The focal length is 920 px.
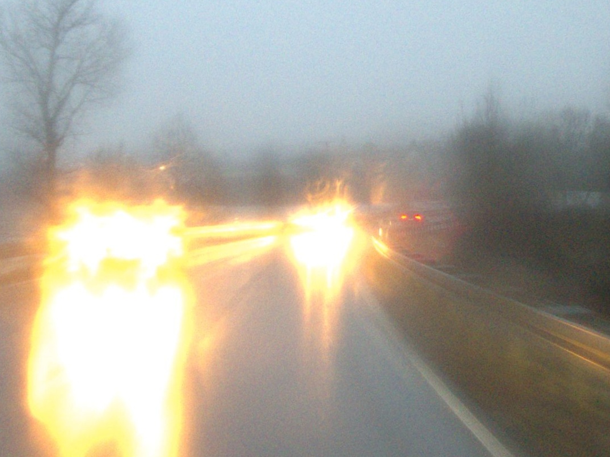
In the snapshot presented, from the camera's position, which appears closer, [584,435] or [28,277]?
[584,435]

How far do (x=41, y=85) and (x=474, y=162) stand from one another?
36245mm

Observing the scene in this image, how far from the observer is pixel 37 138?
6382 centimetres

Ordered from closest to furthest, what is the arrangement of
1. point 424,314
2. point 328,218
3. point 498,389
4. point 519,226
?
point 498,389 → point 424,314 → point 519,226 → point 328,218

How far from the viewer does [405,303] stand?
50.9ft

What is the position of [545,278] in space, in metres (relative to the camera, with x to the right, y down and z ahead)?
(7.62, 1.53, 29.41)

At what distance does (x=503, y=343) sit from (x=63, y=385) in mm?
5558

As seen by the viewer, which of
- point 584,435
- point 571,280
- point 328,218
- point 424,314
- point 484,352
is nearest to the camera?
point 584,435

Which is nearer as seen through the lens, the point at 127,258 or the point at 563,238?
the point at 563,238

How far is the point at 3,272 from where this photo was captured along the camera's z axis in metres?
19.3

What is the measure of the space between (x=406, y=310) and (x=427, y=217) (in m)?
60.7

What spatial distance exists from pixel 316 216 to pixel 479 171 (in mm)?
26733

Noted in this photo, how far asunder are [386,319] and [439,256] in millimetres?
2370

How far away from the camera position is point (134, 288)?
1916cm

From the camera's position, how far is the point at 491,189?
3892 centimetres

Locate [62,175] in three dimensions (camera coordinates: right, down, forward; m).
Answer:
(-17.40, -3.58, 65.03)

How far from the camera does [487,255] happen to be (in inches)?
1163

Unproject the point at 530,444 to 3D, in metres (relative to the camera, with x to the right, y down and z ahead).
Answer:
(1.58, 1.44, 6.49)

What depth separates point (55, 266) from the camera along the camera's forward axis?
76.4 ft

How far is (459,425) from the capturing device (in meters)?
6.94

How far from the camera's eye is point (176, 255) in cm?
2022

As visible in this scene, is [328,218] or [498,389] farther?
[328,218]

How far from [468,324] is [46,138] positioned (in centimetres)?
5560
